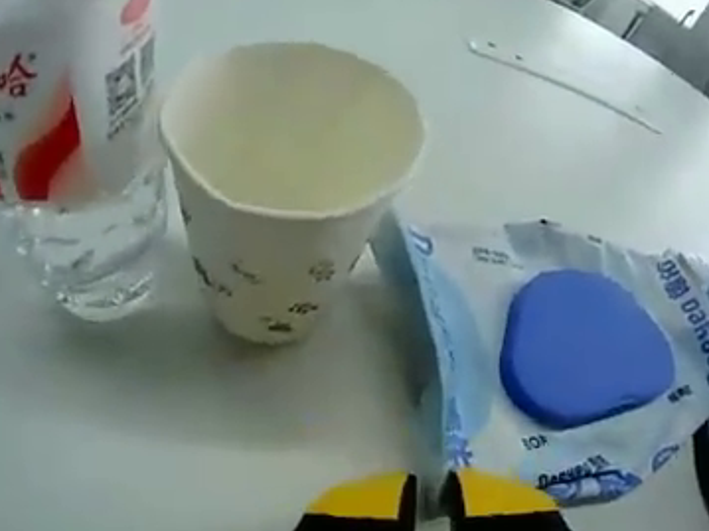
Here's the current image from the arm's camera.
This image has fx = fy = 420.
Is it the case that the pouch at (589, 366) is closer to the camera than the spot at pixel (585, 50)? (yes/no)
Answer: Yes.
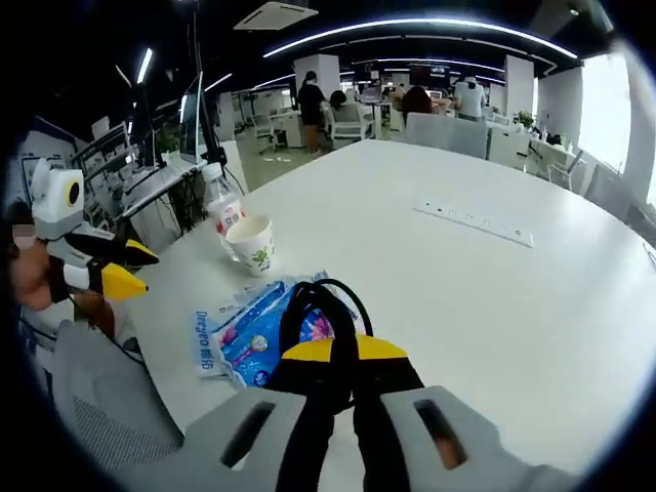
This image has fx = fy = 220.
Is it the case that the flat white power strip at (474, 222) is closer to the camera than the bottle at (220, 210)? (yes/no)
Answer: No.
